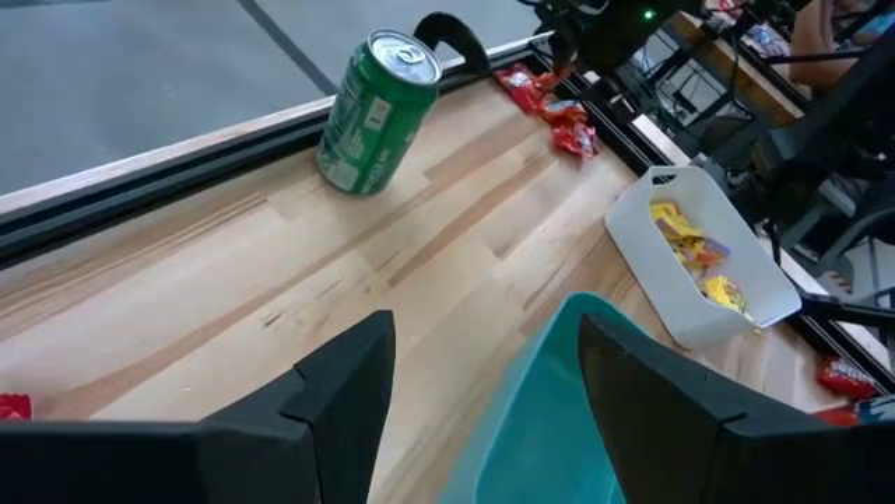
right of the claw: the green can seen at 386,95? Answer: No.
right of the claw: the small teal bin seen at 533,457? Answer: Yes.
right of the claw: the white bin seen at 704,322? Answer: Yes.
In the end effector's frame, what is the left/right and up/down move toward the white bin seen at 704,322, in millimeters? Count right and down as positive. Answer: [242, 161]
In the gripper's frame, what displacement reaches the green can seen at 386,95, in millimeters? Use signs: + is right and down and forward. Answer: [-53, -53, 222]
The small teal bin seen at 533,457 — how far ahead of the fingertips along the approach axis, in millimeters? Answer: 164
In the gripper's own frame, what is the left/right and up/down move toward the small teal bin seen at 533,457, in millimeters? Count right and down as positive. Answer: [50, 195]
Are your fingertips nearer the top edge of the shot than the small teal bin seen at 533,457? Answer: Yes.
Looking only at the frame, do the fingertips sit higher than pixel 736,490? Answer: Yes.
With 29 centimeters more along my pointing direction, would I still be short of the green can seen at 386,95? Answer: No.
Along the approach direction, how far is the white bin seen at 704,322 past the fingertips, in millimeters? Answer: 304
